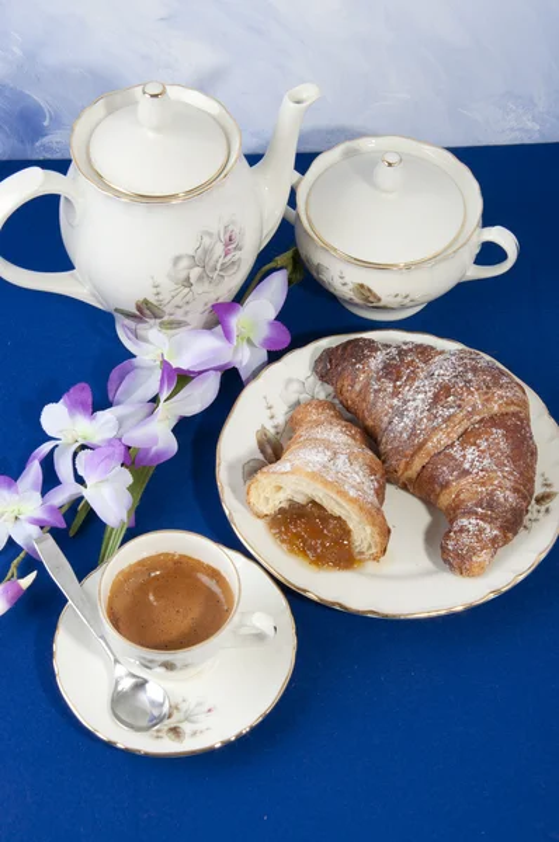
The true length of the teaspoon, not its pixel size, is 10.7 cm.
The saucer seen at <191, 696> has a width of 11.2 cm.
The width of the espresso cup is 6.9 cm.
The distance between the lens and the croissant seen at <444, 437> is 82.2 cm.
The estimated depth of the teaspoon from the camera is 75.4 cm.
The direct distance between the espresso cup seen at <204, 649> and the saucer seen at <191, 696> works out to 4.5 cm.
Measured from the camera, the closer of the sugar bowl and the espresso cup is the espresso cup.
